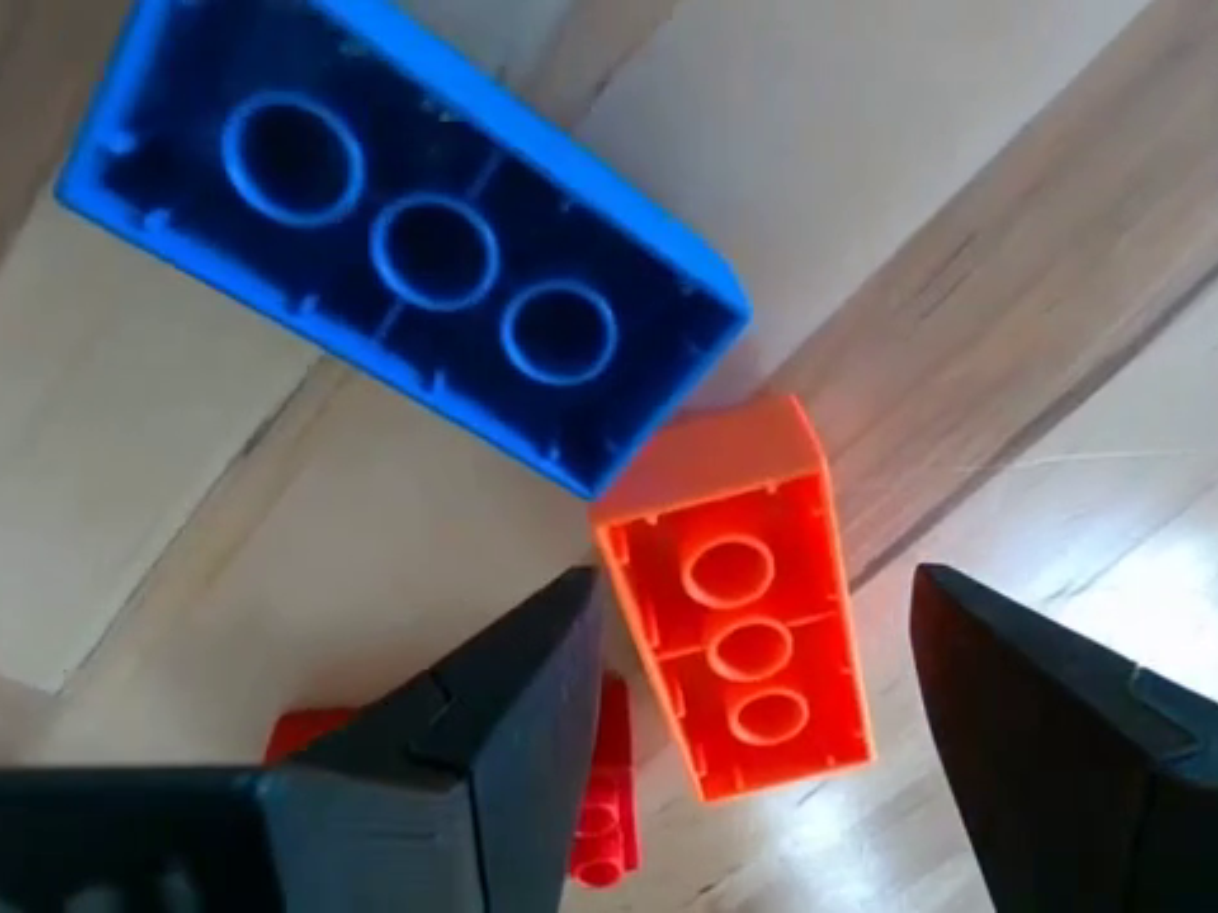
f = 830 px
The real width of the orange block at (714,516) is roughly 0.031 metres.
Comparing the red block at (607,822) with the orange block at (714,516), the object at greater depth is the red block.
